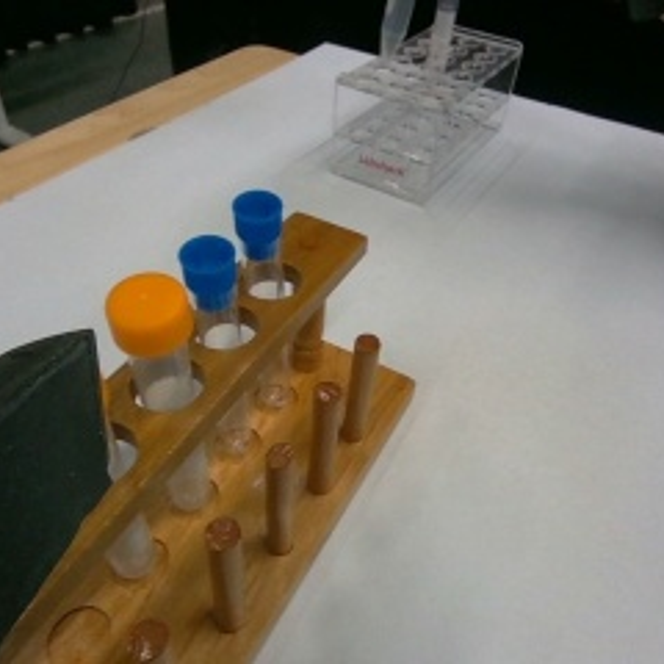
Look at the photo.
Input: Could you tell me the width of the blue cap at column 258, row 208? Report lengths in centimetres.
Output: 1.4 centimetres.
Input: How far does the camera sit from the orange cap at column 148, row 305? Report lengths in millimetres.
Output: 150 millimetres.
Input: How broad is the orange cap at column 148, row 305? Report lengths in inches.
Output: 0.8 inches.
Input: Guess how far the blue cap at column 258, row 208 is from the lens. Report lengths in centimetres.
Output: 19.3 centimetres.
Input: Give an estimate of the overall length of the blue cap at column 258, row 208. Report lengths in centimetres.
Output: 2.1 centimetres.
